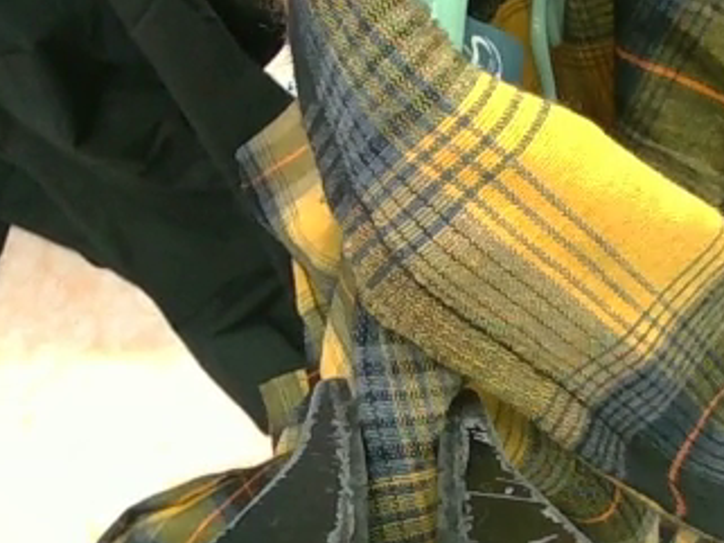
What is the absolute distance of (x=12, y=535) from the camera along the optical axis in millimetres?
686

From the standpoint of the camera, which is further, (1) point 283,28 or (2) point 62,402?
(2) point 62,402

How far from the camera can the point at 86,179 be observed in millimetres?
629

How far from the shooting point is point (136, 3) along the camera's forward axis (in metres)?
0.450

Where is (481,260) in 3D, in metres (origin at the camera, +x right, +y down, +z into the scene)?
(0.016, -0.001, 0.114)

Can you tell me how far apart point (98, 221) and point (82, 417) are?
0.159 m

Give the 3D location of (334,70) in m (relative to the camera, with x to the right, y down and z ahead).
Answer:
(-0.003, -0.026, 0.116)

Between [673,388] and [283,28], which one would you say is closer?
[673,388]

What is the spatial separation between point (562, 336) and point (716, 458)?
38 mm

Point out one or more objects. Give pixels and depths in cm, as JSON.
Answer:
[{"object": "shirt", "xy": [533, 239], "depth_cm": 11.4}]

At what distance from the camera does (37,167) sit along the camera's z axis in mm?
644

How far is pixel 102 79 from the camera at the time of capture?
532 millimetres

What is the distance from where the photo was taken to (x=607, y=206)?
4.54 inches

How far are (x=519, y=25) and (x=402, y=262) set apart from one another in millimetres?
80

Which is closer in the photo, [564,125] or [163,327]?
[564,125]

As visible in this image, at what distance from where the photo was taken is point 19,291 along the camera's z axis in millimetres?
794

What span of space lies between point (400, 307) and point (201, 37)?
39.2 centimetres

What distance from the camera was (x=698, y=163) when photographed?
174 millimetres
